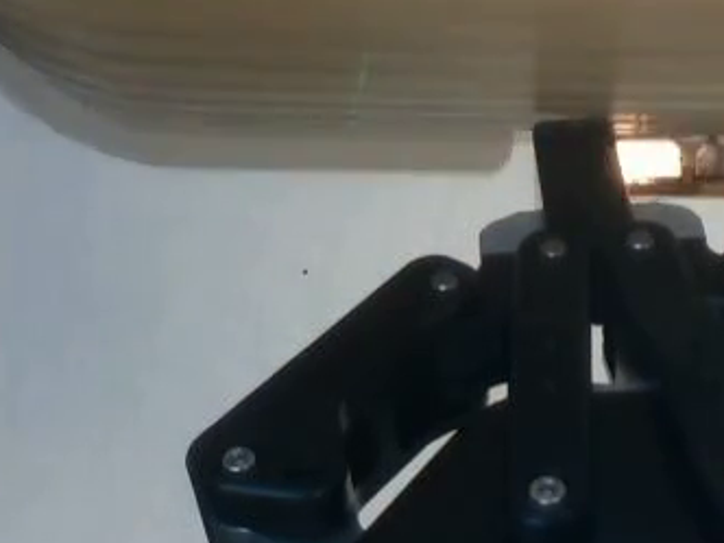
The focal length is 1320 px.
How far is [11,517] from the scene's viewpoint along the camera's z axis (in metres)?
0.602

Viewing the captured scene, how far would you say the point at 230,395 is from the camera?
560 mm

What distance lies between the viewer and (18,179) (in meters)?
0.516

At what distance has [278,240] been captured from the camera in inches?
20.51

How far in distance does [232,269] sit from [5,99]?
10.5 centimetres

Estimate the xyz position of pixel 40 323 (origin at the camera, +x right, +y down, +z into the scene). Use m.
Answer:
(-0.132, 0.022, 0.548)

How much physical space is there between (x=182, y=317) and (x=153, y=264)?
0.026 m

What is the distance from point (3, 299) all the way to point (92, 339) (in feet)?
0.126

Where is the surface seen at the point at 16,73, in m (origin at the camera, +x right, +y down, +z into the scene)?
(-0.126, -0.072, 0.495)

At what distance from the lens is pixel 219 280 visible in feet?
1.744

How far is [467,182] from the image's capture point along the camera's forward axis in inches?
19.84

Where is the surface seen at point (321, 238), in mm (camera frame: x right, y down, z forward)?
(-16, -13, 519)

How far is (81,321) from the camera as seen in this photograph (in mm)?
546

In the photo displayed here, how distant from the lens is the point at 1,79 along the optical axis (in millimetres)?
497

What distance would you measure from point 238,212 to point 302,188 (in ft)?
0.089

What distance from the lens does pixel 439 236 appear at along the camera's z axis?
515 mm

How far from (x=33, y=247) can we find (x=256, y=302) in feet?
0.294
